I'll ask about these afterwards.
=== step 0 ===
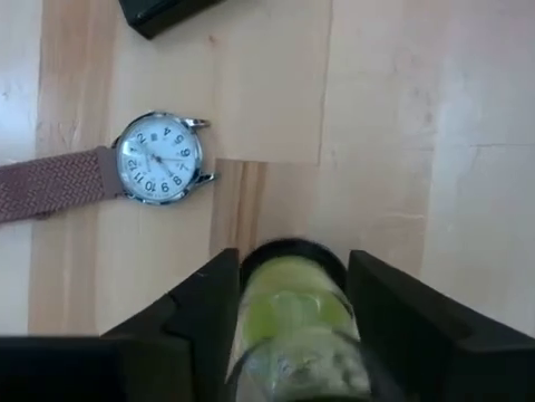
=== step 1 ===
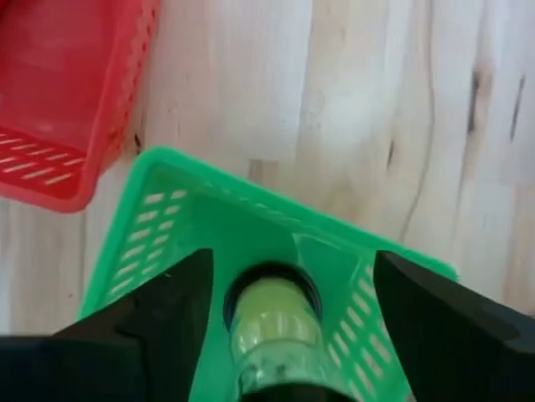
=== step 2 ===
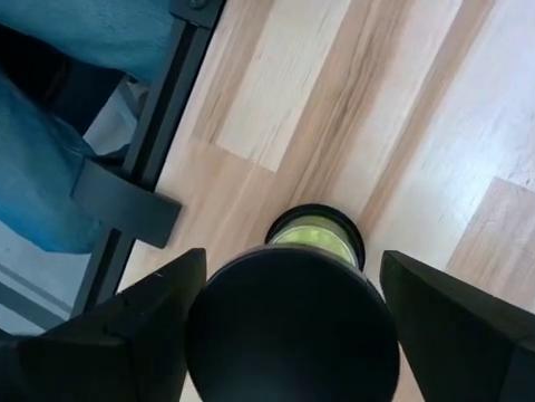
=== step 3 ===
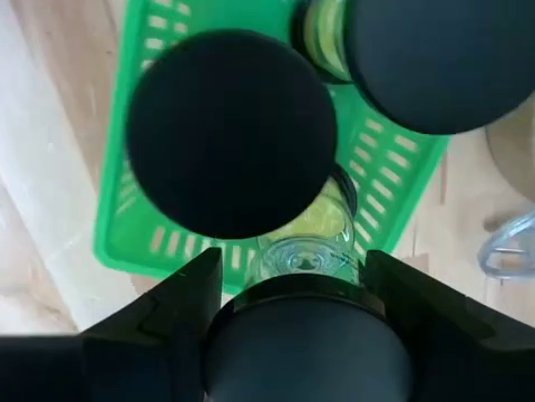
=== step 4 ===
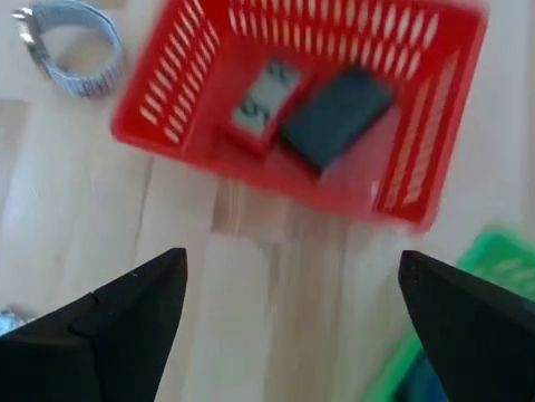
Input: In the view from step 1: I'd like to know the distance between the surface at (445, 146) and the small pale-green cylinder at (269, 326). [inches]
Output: 4.7 inches.
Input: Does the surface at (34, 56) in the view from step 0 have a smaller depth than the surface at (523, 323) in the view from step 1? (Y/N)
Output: N.
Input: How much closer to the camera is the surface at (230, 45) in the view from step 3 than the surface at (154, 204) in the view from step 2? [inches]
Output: 4.2 inches.
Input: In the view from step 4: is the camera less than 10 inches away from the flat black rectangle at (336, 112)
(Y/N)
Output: Y.
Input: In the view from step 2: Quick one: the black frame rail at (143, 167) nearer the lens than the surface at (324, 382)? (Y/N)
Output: N.
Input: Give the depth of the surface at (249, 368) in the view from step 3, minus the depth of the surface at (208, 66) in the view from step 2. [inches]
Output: -4.1 inches.
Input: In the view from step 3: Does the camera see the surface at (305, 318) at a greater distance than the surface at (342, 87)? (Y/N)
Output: N.
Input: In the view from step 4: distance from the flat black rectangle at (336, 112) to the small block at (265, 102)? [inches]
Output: 1.6 inches.
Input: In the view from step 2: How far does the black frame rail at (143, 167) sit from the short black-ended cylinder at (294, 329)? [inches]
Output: 5.4 inches.
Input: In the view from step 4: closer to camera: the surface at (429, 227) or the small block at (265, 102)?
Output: The surface at (429, 227).
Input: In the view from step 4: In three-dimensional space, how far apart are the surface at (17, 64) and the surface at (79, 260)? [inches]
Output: 5.9 inches.
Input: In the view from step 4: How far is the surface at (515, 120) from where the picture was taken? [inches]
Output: 8.4 inches.
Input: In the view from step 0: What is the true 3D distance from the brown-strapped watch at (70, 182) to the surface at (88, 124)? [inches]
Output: 1.1 inches.
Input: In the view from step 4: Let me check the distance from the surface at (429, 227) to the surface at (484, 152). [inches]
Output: 3.7 inches.
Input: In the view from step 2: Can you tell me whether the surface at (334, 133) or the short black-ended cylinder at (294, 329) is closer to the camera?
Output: The short black-ended cylinder at (294, 329).
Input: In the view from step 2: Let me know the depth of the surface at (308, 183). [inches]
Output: 6.6 inches.
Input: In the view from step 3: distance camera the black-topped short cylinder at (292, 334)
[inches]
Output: 2.7 inches.
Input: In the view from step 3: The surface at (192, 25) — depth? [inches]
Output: 6.1 inches.
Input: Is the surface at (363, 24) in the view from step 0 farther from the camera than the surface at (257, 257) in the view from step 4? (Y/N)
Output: N.
